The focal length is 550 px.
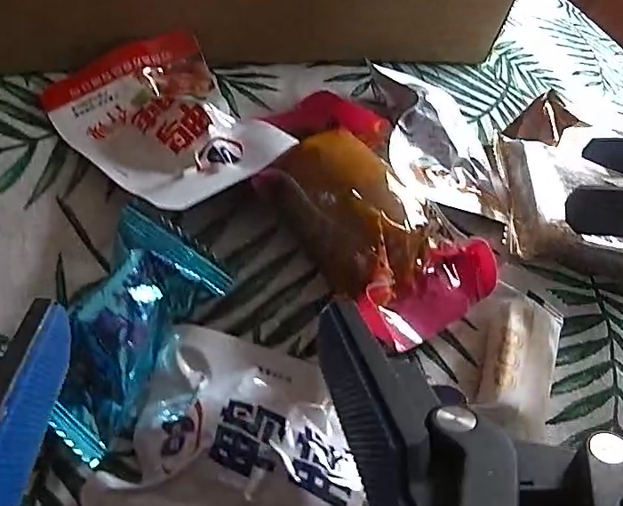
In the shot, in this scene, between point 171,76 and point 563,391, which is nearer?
point 563,391

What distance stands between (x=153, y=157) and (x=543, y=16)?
0.357m

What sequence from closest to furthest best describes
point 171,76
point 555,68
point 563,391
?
point 563,391
point 171,76
point 555,68

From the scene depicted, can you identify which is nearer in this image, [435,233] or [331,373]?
[331,373]

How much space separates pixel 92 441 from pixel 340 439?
2.33 inches

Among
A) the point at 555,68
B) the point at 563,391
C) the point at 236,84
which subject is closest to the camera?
the point at 563,391

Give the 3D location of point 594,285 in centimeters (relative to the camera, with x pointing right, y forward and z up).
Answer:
(12.0, 20.9, -1.8)

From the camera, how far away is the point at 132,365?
0.424 feet

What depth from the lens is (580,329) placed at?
0.193 meters

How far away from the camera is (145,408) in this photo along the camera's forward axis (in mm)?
128

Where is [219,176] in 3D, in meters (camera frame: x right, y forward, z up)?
(-0.028, 0.163, 0.023)

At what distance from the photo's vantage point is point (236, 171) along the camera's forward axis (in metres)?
0.165

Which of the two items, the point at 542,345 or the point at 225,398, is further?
the point at 542,345

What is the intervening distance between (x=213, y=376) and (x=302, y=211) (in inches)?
2.12

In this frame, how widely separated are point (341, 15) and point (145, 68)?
0.093 meters

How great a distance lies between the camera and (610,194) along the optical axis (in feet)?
0.589

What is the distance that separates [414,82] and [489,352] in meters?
0.133

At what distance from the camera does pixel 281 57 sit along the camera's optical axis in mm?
237

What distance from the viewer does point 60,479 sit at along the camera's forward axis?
0.378 ft

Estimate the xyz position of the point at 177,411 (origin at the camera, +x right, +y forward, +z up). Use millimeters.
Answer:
(-30, 125, -39)

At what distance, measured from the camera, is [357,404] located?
0.328ft

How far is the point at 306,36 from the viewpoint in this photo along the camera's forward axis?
0.231 meters

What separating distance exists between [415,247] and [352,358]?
0.061 metres
